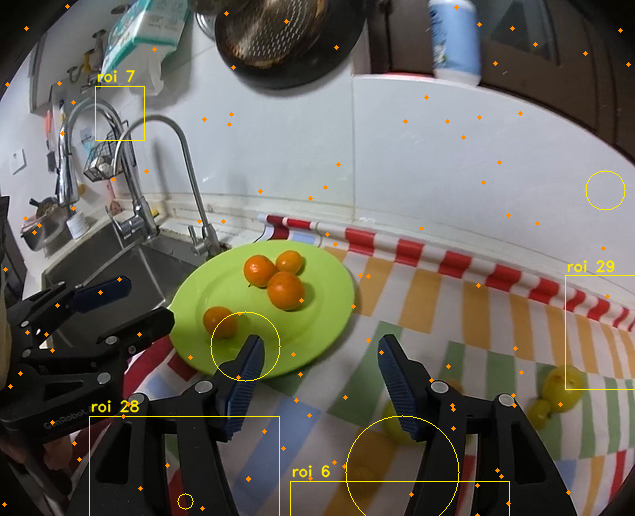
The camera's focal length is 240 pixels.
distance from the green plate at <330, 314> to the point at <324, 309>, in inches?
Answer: 0.4 inches
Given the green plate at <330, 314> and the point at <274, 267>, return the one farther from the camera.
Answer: the point at <274, 267>
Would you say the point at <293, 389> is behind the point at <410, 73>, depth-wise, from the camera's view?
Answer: nope
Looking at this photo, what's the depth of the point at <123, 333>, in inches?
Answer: 3.7 inches
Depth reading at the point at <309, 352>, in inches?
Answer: 8.2 inches
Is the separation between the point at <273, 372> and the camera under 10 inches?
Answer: yep
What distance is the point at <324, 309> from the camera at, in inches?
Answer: 10.1 inches
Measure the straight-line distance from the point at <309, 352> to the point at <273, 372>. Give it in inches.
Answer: 1.5 inches
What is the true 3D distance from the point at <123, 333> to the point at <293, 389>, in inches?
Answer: 5.8 inches
